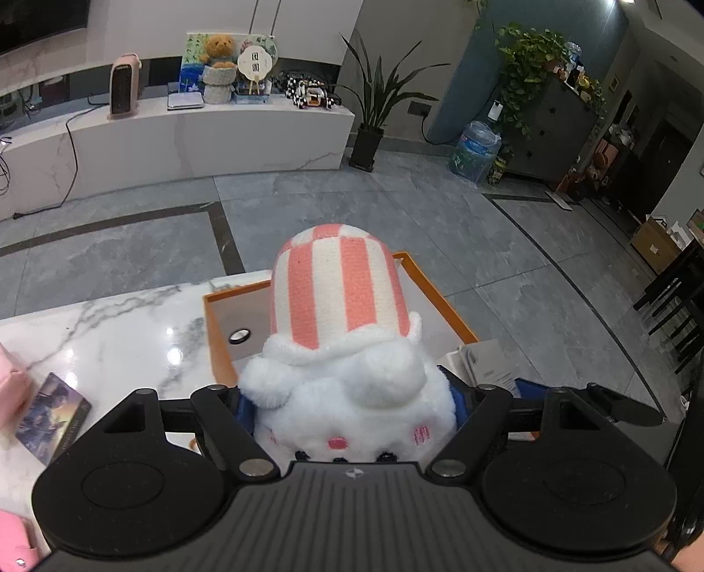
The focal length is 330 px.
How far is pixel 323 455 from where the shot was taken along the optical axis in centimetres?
9.0

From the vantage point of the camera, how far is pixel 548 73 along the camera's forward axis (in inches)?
60.47

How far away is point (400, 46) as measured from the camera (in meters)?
1.374

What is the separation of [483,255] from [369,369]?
4.820 ft

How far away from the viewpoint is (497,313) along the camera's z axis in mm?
1170

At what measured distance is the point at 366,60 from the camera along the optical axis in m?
1.303

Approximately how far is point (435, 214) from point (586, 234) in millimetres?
1764

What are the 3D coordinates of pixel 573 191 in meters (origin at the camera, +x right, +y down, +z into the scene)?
(2.422, -1.129, 2.900)

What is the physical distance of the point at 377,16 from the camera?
118.5cm

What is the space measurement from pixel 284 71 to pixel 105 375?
1.509 m

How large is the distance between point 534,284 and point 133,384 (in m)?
1.571

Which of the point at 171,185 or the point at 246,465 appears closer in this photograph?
the point at 246,465

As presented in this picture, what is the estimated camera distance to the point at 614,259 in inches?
85.79

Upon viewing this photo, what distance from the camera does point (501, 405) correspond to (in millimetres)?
87

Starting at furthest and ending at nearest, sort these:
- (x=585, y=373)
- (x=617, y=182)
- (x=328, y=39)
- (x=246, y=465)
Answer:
(x=617, y=182)
(x=328, y=39)
(x=585, y=373)
(x=246, y=465)

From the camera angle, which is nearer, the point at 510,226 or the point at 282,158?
the point at 282,158

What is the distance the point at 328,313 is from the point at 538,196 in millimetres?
2930

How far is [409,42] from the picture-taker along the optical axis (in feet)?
4.479

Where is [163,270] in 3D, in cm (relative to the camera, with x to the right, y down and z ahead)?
(-57.3, -7.0, 86.7)

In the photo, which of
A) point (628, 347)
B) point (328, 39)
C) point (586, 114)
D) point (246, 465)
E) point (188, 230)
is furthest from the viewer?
point (586, 114)

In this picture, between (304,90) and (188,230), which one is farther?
(304,90)

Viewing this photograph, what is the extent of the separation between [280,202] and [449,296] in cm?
73.9

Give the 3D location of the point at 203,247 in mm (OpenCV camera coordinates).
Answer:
(-484, -150, 974)
